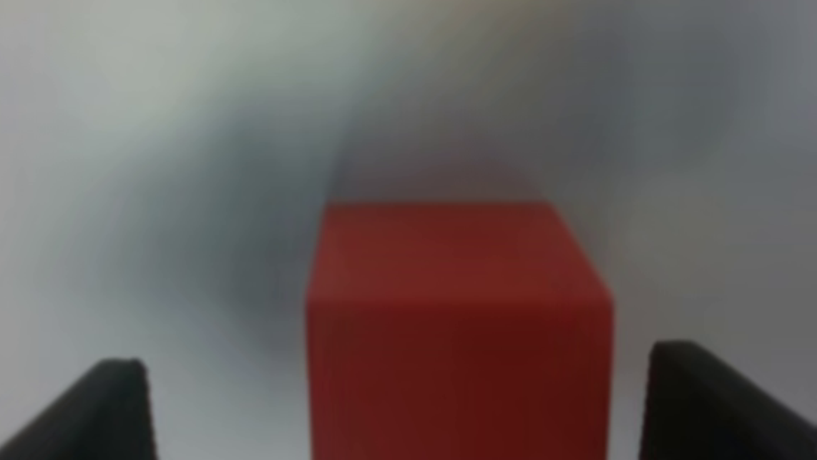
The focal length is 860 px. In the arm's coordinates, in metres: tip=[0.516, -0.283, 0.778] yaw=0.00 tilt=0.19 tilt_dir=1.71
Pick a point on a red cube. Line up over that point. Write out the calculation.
Red cube: at (460, 353)
Spot straight below the gripper: (389, 400)
Offset right in the image ≈ 0.008 m
Offset up in the image ≈ 0.013 m
Image right, in the arm's axes = (cos(yaw), sin(yaw)) = (cos(0.00), sin(0.00)) = (1.000, 0.000)
Image up, in the arm's axes = (-sin(yaw), cos(yaw)) = (0.000, 1.000)
Move = offset right · image right + offset up · image up = 0.008 · (1.000, 0.000) + 0.013 · (0.000, 1.000) = (0.008, 0.013) m
New position = tip + move = (0.516, -0.283) + (0.008, 0.013) = (0.524, -0.270) m
Distance to move = √(0.008² + 0.013²) = 0.015 m
Already lined up (within 0.02 m)? 0.015 < 0.02, so yes
